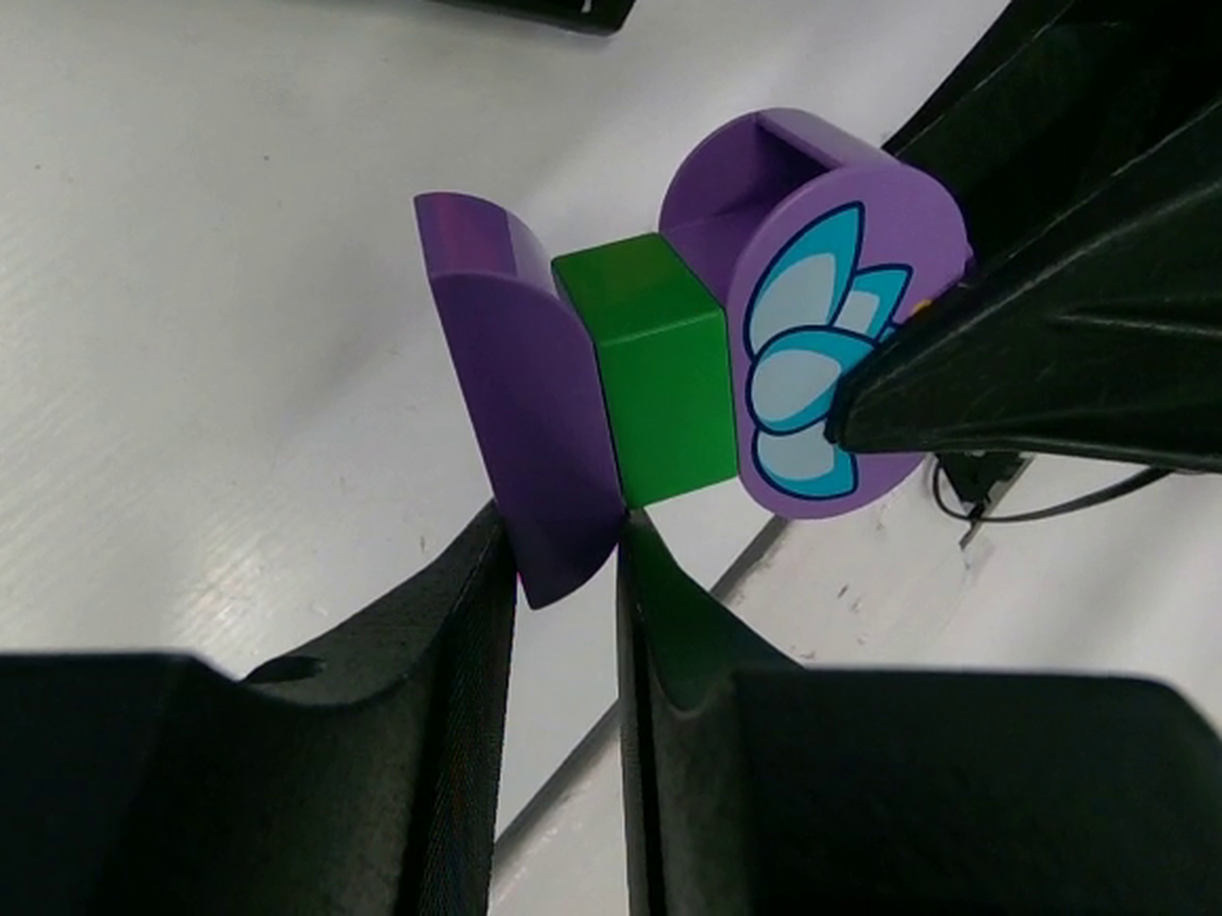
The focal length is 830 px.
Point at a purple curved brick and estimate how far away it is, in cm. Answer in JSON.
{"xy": [524, 357], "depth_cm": 11.3}
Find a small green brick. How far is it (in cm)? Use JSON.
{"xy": [655, 323], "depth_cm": 11.5}
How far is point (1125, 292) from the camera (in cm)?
11.4
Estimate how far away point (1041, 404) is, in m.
0.127
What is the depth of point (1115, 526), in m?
0.520
